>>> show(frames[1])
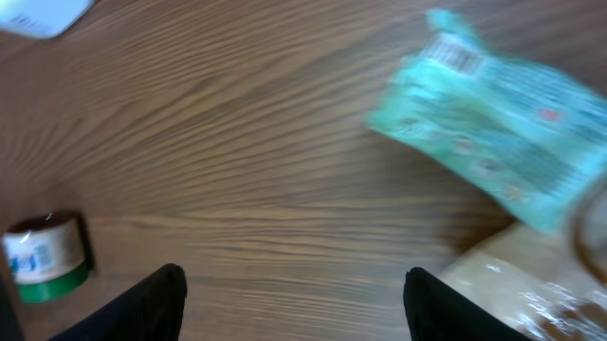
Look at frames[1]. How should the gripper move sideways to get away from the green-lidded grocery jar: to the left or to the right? right
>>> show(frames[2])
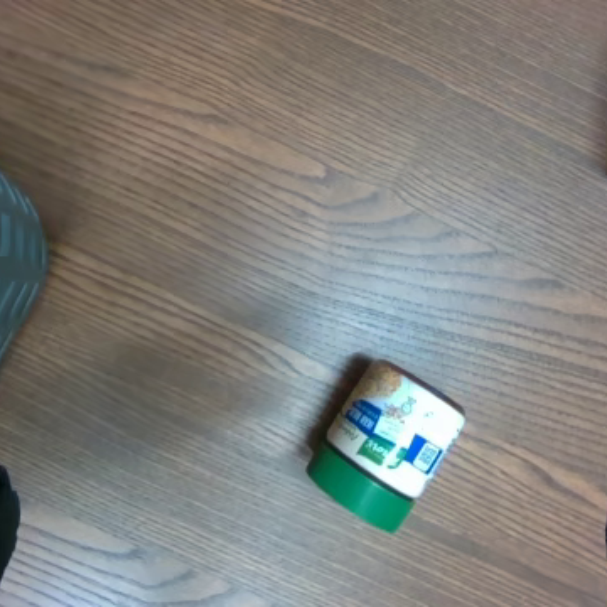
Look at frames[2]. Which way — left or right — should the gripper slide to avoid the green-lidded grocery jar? left
